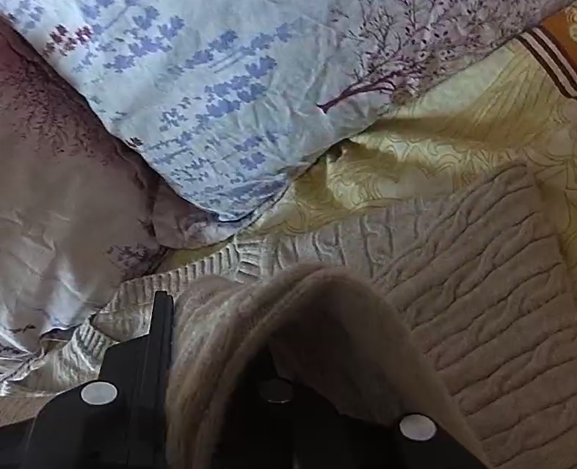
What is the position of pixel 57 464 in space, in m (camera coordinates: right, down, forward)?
(-0.034, 0.038, 0.058)

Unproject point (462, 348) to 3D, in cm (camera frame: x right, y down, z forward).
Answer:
(6.7, 4.3, 15.8)

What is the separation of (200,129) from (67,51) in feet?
0.33

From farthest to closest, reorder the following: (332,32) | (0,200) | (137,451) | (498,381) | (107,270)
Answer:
(107,270), (0,200), (332,32), (498,381), (137,451)

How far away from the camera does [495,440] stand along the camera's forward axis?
130 millimetres

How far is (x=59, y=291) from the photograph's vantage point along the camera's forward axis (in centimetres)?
34.3

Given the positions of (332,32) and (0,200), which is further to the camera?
(0,200)

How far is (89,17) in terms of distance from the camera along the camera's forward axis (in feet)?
0.68

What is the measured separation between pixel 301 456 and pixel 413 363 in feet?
0.16

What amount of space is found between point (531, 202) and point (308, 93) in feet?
0.43

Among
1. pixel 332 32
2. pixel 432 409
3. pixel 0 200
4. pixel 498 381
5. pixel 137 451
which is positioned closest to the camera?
pixel 137 451

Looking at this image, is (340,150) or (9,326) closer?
(340,150)

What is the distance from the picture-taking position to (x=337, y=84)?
0.23m

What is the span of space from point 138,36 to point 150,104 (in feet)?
0.17

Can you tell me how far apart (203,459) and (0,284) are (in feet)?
1.09

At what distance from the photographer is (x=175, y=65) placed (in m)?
0.23

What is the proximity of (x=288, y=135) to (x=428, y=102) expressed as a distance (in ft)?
0.28

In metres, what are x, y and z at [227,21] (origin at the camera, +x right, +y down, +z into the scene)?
(-0.027, -0.103, 0.201)

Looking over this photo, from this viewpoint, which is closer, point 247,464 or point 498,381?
point 247,464

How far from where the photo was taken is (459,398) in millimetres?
149

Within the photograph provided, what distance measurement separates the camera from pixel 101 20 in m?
0.21

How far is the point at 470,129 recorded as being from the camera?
0.733ft

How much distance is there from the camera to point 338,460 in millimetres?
69
